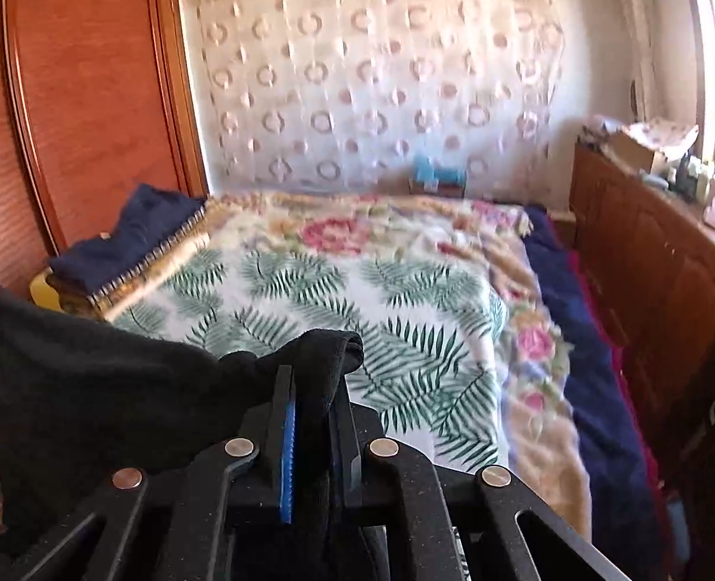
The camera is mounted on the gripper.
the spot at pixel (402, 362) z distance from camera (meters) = 0.41
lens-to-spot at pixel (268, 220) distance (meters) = 1.36
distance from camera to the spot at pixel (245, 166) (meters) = 2.32
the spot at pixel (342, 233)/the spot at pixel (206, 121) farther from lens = spot at pixel (206, 121)
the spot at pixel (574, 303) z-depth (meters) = 0.91
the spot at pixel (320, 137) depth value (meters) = 2.12
